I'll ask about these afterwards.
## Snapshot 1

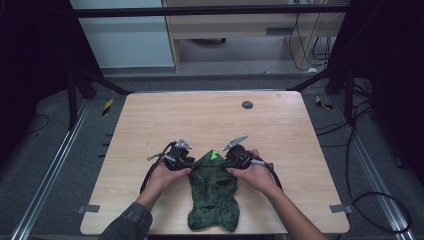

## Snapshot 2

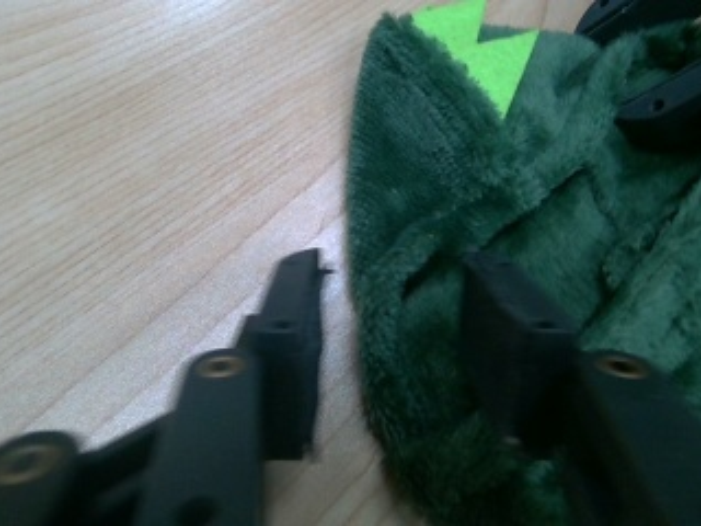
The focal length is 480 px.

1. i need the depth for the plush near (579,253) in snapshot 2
About 11.1 cm.
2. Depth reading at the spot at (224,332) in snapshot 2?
About 10.8 cm.
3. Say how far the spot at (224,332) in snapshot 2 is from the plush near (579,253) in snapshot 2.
About 8.4 cm.
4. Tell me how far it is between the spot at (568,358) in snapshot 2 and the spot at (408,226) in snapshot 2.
About 4.9 cm.
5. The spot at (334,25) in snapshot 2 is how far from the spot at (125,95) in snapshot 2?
About 6.6 cm.
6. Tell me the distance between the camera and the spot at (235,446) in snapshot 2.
About 5.5 cm.
